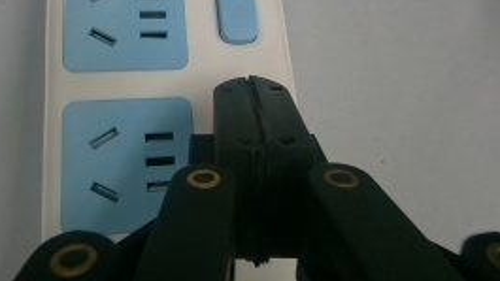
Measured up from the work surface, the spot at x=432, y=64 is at 0.0 in.
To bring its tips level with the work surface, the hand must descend 1.2 in.
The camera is 5.4 in above the work surface.
